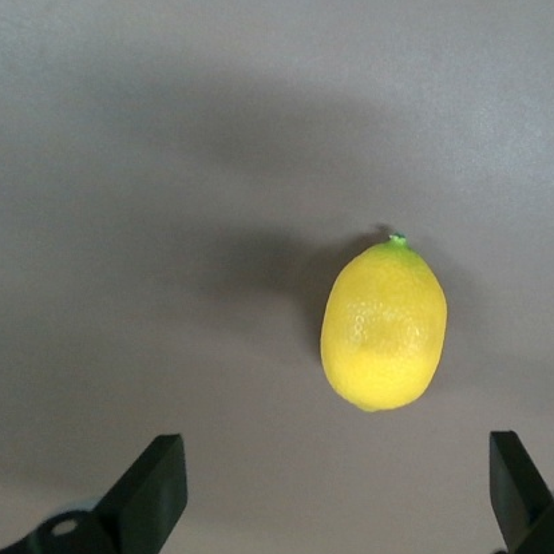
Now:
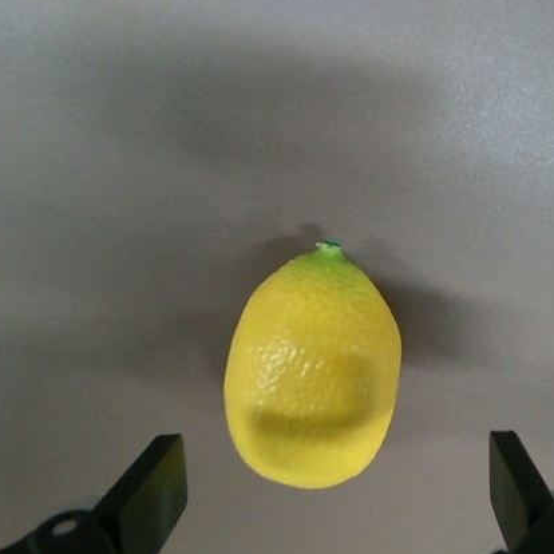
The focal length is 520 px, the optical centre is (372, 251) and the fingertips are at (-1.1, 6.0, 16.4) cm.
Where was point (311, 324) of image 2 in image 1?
[392, 288]
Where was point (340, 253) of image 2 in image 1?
[406, 243]
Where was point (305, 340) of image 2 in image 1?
[389, 299]
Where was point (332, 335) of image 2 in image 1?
[406, 296]
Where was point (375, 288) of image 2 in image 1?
[429, 269]
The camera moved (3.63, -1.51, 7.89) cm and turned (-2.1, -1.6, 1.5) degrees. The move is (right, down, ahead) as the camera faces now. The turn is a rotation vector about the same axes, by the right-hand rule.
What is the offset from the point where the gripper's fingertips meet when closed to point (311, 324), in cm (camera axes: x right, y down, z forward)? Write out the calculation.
Same point in image 1: (392, 288)
Lens distortion: small
With the camera's turn undone = (392, 288) rotated by (2.1, 1.6, -1.5) degrees = (407, 268)
Disparity in x = 407 - 311 = 96 px
Pixels from centre = 407 - 372 = 35 px
Depth = (focal length × move right - pixels from centre × move ahead) / disparity = (520 × 3.63 - 35 × 7.89) / 96 = (1887.6 - 276.15) / 96 = 1611.45 / 96 = 16.8 cm
Right of the camera = (x - centre x) × depth / focal length = (311 - 372) × 16.8 / 520 = -2.0 cm
Down from the camera = (y - centre y) × depth / focal length = (324 - 251) × 16.8 / 520 = 2.4 cm
From the fingertips = (right, down, depth) - fingertips = (-2.0, 2.4, 16.8) - (-1.1, 6.0, 16.4) = (-0.9, -3.6, 0.4) cm
Between the fingers? no
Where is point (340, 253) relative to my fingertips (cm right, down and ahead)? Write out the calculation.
Same point in image 1: (406, 243)
Lens distortion: small
With the camera's turn undone = (406, 243) rotated by (2.1, 1.6, -1.5) degrees = (420, 223)
Disparity in x = 420 - 340 = 80 px
Pixels from centre = 420 - 372 = 48 px
Depth = (focal length × move right - pixels from centre × move ahead) / disparity = (520 × 3.63 - 48 × 7.89) / 80 = (1887.6 - 378.72) / 80 = 1508.88 / 80 = 18.9 cm
Right of the camera = (x - centre x) × depth / focal length = (340 - 372) × 18.9 / 520 = -1.2 cm
Down from the camera = (y - centre y) × depth / focal length = (253 - 251) × 18.9 / 520 = 0.1 cm
From the fingertips = (right, down, depth) - fingertips = (-1.2, 0.1, 18.9) - (-1.1, 6.0, 16.4) = (-0.1, -5.9, 2.5) cm
Between the fingers? no
